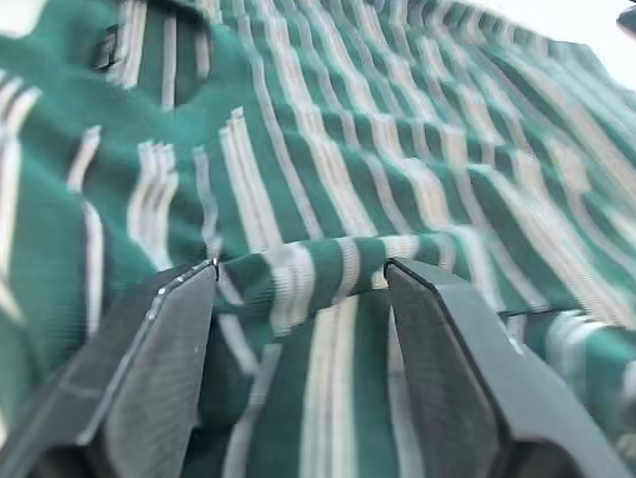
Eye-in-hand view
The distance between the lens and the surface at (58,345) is 8 centimeters.
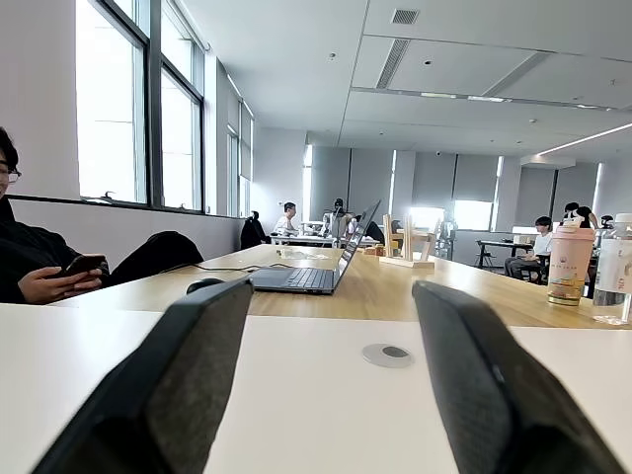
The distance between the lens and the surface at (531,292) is 73 centimeters.
